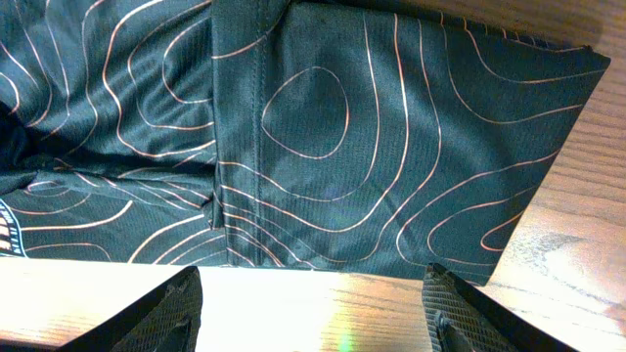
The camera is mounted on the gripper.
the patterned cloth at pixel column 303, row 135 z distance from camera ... 16 cm
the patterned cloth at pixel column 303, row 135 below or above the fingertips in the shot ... above
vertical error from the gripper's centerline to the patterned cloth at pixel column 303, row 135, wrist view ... up: 2 cm
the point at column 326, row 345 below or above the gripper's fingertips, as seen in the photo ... below
